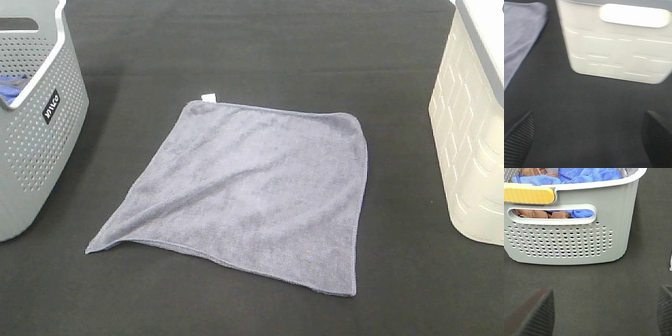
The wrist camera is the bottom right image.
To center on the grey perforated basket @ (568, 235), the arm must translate left.
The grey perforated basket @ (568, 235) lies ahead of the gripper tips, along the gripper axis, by 0.23 m.
